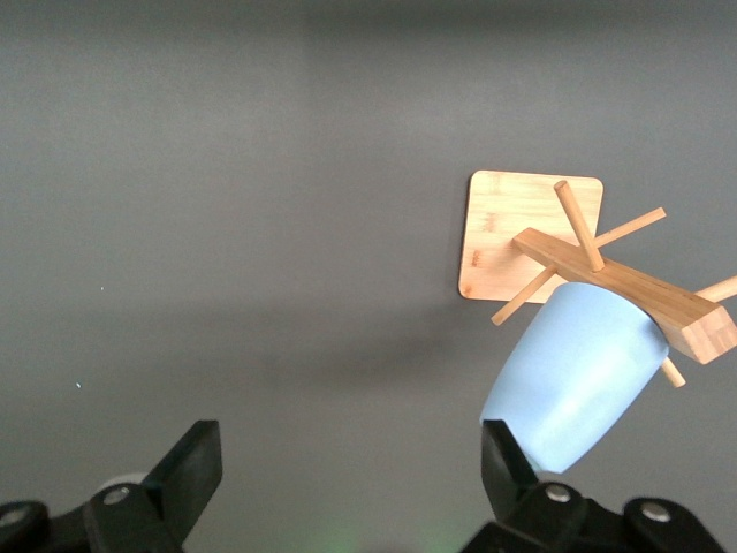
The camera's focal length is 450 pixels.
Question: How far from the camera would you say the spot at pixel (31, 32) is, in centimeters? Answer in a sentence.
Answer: In this image, the depth of the spot at pixel (31, 32) is roughly 52.8 centimeters.

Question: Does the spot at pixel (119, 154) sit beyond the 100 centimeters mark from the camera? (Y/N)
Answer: N

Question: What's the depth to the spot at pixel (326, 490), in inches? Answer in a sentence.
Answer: In camera coordinates, the spot at pixel (326, 490) has a depth of 25.6 inches.

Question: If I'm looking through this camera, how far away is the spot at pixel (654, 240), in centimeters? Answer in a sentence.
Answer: The spot at pixel (654, 240) lies at roughly 55.6 centimeters from the camera.

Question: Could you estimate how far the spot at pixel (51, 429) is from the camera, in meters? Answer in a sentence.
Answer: The depth of the spot at pixel (51, 429) is 0.642 meters.

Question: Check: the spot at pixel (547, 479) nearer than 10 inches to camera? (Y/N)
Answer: N

